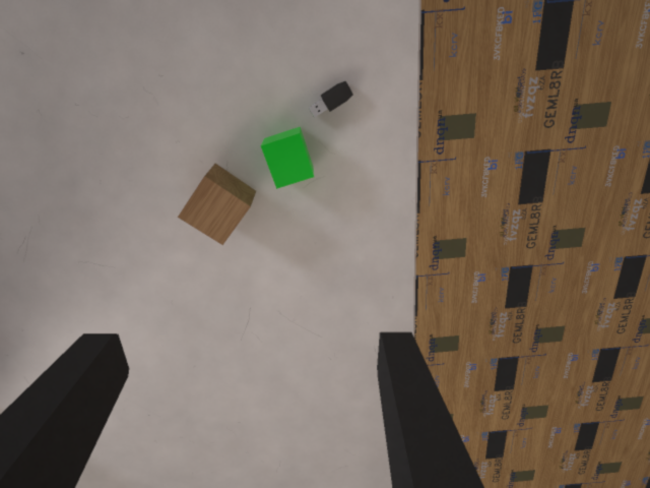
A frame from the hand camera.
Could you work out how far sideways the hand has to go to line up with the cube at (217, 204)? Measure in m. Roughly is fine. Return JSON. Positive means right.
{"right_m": -0.06}

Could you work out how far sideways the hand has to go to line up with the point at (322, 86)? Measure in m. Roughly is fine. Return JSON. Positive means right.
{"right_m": 0.02}

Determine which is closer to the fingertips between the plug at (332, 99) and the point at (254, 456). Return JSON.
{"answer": "plug at (332, 99)"}

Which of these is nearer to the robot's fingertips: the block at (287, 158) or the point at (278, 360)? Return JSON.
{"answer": "block at (287, 158)"}

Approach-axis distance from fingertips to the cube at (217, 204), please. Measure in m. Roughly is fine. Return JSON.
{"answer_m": 0.20}

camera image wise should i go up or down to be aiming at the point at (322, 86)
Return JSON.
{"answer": "up"}

